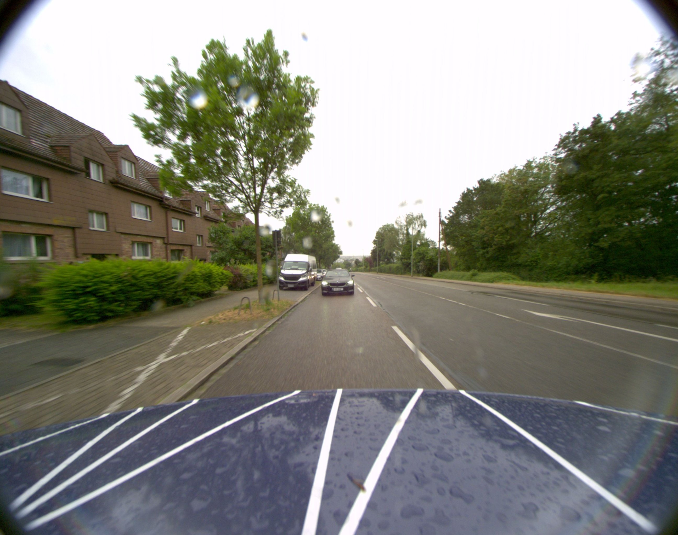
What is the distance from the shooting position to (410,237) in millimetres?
48754

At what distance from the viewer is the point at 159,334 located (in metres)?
5.84

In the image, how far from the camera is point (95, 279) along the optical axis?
5967mm

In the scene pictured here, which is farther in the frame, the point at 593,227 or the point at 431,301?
the point at 593,227

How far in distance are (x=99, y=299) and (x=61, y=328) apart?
3.71ft

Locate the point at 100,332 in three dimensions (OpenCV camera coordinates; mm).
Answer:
(-6002, 1550, 5953)

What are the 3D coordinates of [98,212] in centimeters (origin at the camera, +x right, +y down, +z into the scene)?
(-1357, -322, 1337)

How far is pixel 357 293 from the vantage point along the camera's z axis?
14.9 meters

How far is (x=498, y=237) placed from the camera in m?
25.3

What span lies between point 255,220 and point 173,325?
413 centimetres

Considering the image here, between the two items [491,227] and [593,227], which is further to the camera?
[491,227]

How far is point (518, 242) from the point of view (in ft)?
80.5

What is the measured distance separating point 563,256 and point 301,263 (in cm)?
2419

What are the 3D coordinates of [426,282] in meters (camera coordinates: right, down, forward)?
(9.24, 1.31, 25.54)

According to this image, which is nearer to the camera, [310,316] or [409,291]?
[310,316]

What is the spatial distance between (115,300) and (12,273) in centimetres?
212

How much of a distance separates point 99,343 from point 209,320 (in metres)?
2.58

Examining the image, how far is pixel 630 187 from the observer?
1738cm

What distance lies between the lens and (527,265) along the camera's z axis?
23.7 m

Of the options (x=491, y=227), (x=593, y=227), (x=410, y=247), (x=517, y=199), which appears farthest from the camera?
(x=410, y=247)

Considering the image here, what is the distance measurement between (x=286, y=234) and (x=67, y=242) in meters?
49.7

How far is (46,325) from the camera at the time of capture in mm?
6140

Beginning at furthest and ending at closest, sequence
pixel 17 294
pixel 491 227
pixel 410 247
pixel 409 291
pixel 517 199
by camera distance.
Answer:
pixel 410 247, pixel 491 227, pixel 517 199, pixel 409 291, pixel 17 294
